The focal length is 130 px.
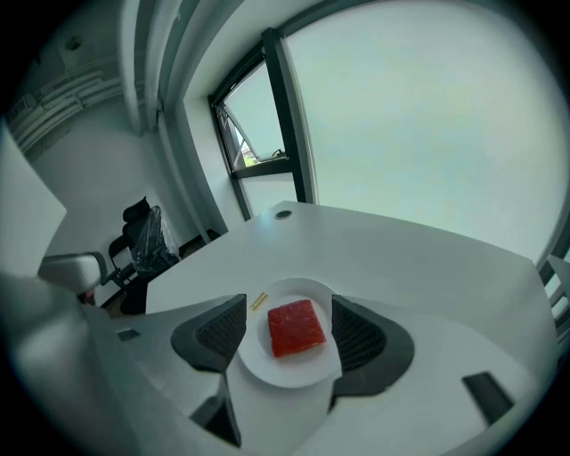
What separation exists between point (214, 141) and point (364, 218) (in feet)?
4.713

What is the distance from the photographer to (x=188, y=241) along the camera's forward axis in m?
1.890

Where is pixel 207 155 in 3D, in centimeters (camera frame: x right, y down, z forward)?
(-76.5, -68.2, 107.7)

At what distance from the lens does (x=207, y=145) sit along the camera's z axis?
104.5 centimetres

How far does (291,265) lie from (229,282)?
0.422ft

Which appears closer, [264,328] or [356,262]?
[264,328]

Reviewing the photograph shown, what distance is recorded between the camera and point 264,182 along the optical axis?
3.660 feet

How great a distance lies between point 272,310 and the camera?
16.5cm

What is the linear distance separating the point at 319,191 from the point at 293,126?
407 millimetres

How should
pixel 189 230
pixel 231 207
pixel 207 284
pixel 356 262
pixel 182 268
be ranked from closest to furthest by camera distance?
pixel 356 262 → pixel 207 284 → pixel 182 268 → pixel 231 207 → pixel 189 230

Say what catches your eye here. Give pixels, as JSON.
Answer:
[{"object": "small white round plate", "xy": [287, 371]}]

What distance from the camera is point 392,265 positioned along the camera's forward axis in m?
0.190

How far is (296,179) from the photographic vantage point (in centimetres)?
78.6

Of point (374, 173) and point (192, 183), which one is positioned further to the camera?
point (192, 183)

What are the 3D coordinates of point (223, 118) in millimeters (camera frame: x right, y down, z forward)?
(-623, -1063, 1035)

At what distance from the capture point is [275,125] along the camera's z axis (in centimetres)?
88.9

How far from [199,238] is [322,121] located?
91.03 inches

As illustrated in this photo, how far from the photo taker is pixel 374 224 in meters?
0.296
